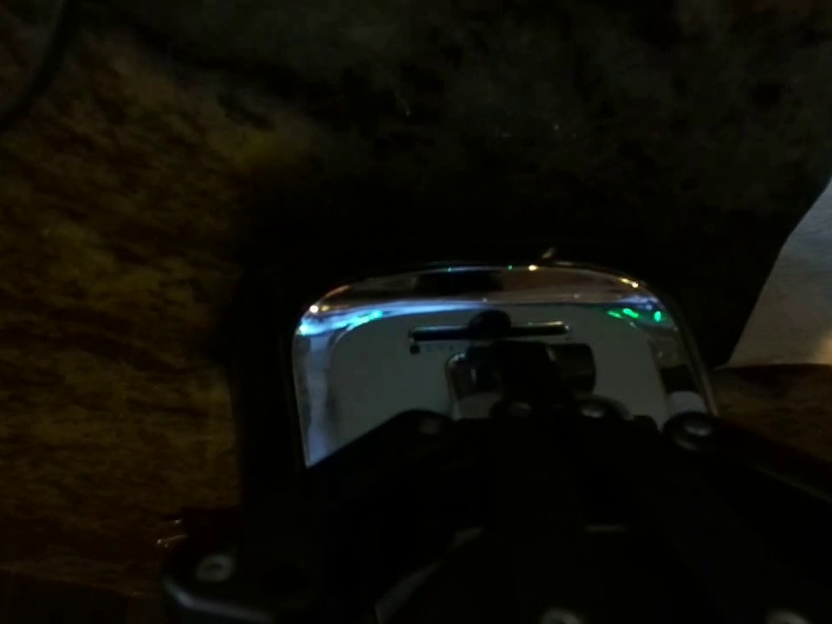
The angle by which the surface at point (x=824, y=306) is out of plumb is 77°.
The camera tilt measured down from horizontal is 38°.
